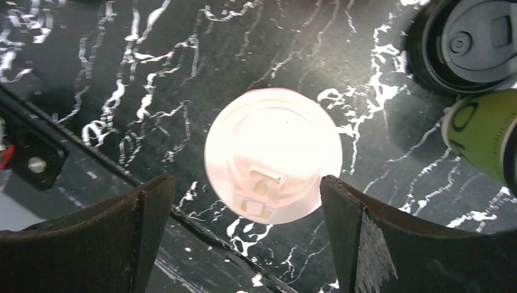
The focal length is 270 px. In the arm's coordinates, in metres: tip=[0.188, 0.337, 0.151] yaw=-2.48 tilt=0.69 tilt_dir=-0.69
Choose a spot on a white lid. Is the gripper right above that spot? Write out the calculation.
White lid: at (274, 149)
Going straight down, the gripper lands at: (251, 171)
Offset right in the image ≈ 0.015 m
Offset up in the image ≈ 0.014 m
Image right, in the arm's axes = (cos(yaw), sin(yaw)) = (cos(-2.48), sin(-2.48)) = (-0.789, -0.614)
Image up, in the arm's axes = (-sin(yaw), cos(yaw)) = (0.614, -0.789)
Move = offset right × image right + offset up × image up = 0.015 × (-0.789, -0.614) + 0.014 × (0.614, -0.789) = (-0.003, -0.020) m
New position = tip + move = (0.188, 0.337) + (-0.003, -0.020) = (0.185, 0.317) m
Distance to move = √((-0.003)² + (-0.020)²) = 0.02022 m
Lined up (within 0.02 m)? 0.02022 ≥ 0.02, so no
